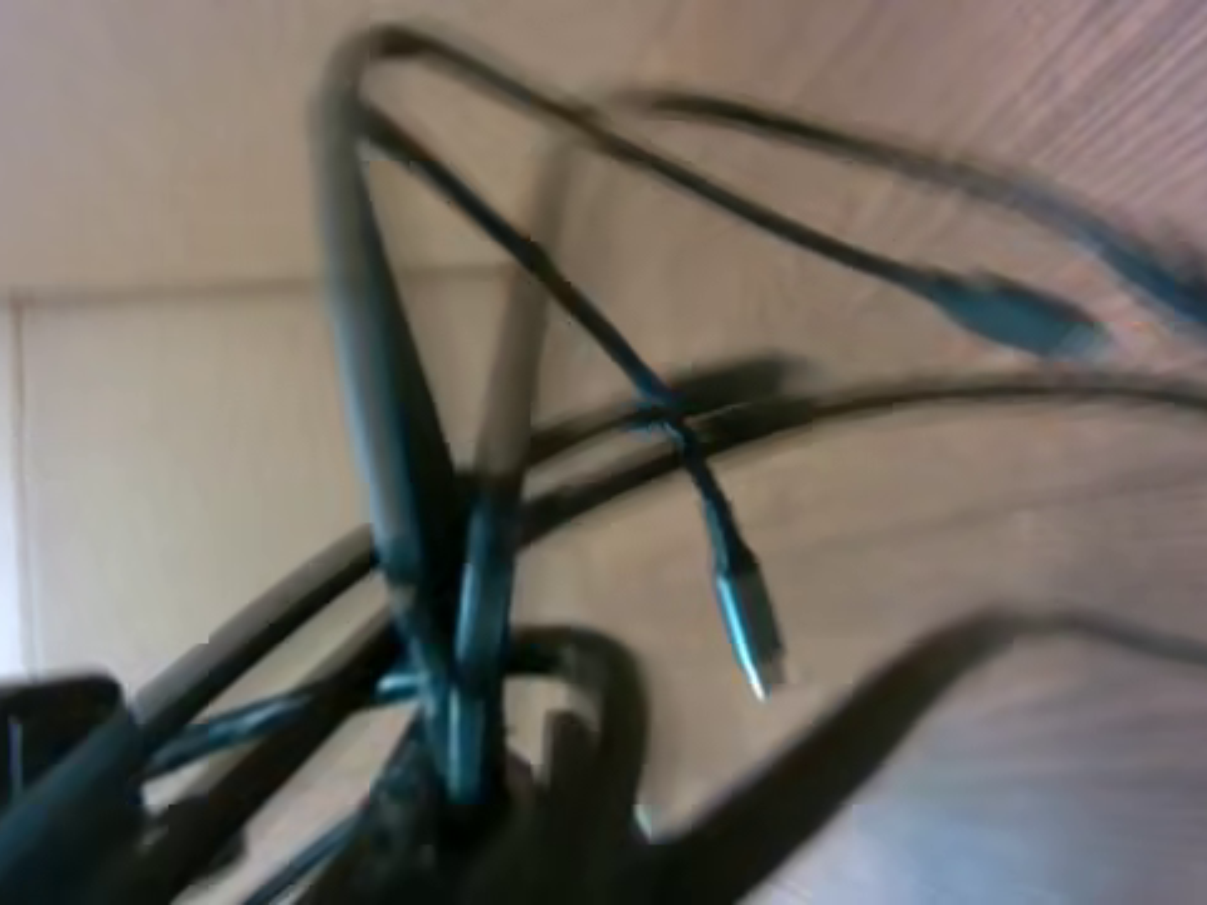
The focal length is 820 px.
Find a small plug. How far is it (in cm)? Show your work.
Pixel: (997, 305)
Edge pixels: (995, 342), (1015, 283)
Apparent size = √((1015 − 995)² + (342 − 283)²) = 62 px
Actual size ≈ 3.0 cm
Depth = focal length × actual size / apparent size = 820 × 3.0 / 62 = 39.7 cm
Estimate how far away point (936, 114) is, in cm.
42.0
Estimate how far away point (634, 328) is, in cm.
80.0
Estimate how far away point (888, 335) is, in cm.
47.6
